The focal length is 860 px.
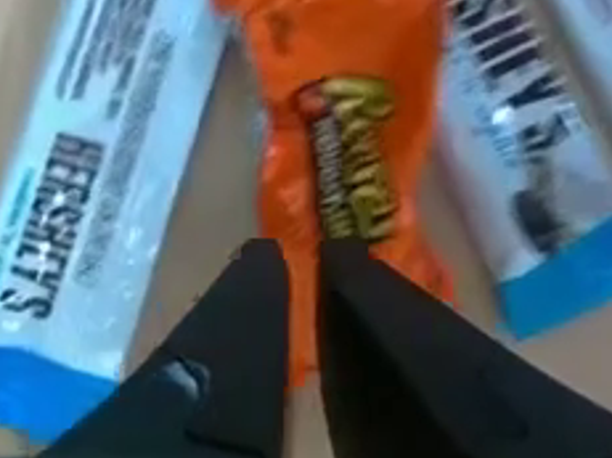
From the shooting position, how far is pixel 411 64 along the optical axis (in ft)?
0.466

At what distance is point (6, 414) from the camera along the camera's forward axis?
13.7 cm

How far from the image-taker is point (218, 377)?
0.232ft

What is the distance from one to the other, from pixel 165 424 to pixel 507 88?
0.380ft

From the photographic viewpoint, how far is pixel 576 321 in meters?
0.167

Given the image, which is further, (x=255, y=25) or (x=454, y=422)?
(x=255, y=25)

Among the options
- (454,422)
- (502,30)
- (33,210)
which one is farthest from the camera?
(502,30)

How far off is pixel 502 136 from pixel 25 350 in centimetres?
9.1

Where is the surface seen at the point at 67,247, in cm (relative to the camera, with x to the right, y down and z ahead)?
(-3.9, 0.3, 14.1)

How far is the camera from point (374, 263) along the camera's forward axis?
0.326 ft

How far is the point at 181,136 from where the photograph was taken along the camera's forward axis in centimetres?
14.7

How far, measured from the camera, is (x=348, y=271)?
0.096m

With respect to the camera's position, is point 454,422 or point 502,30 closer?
point 454,422

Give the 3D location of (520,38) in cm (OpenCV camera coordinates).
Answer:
(4.0, -3.6, 16.4)

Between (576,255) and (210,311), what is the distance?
0.097 m

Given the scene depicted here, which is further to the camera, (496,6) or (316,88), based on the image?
(496,6)

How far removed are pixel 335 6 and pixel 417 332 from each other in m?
0.076

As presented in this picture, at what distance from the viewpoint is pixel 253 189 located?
0.156 meters

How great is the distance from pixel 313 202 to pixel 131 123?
34mm

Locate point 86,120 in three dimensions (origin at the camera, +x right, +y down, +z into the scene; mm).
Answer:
(-37, -18, 143)

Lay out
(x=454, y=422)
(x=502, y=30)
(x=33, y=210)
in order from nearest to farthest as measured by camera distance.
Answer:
1. (x=454, y=422)
2. (x=33, y=210)
3. (x=502, y=30)

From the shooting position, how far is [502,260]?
6.24 inches
